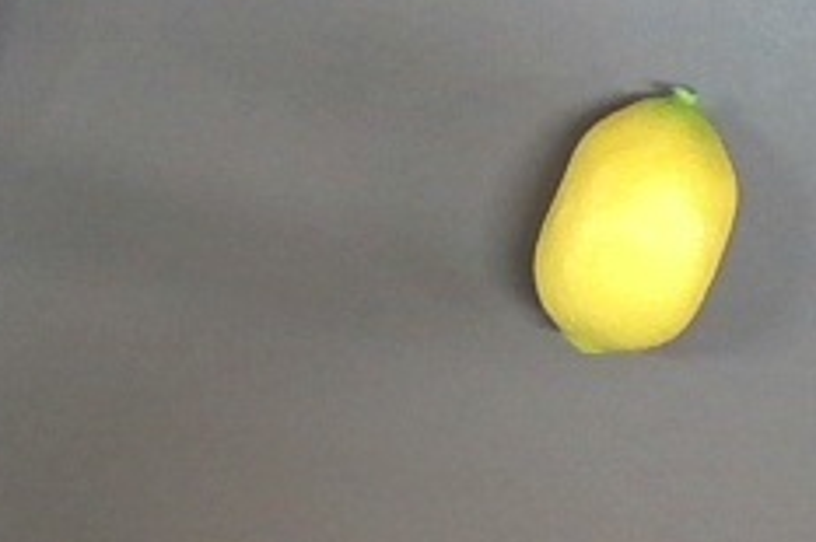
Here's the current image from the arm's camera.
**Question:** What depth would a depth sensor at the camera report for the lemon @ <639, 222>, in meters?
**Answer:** 0.427m

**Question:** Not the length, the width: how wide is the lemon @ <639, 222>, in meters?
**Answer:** 0.056m

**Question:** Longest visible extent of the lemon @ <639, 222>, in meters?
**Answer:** 0.093m

